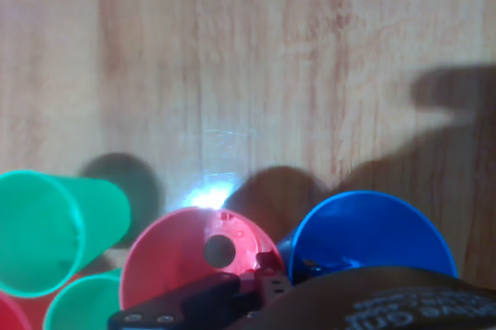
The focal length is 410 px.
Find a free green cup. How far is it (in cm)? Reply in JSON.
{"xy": [48, 219], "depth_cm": 31.9}
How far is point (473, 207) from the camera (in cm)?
27.8
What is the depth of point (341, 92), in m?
0.293
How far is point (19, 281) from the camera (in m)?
0.259
